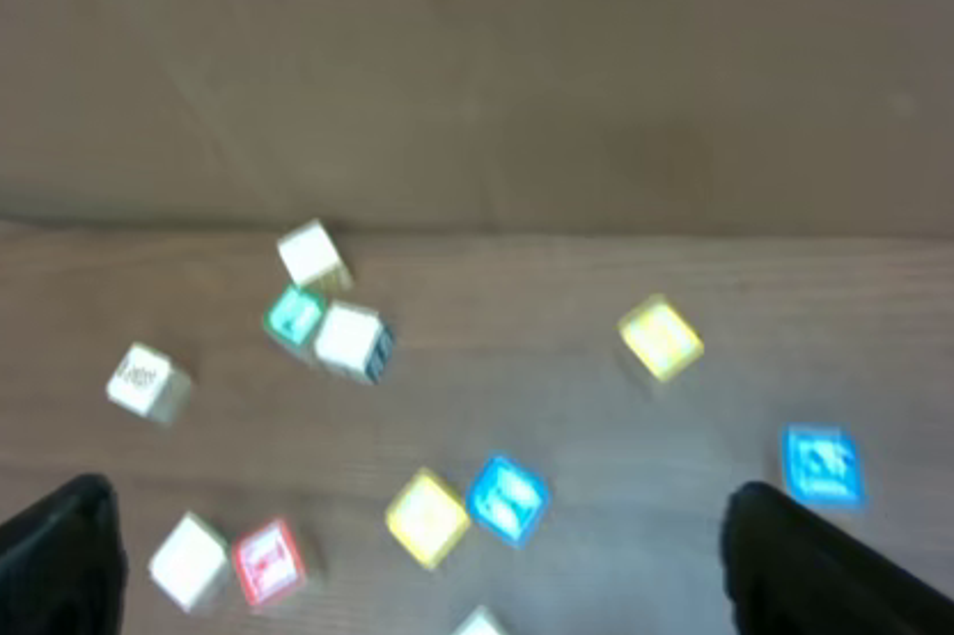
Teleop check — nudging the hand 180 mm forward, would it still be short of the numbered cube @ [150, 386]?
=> Yes
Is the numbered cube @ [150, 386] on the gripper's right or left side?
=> Left
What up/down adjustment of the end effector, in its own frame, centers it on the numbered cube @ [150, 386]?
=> Down by 175 mm
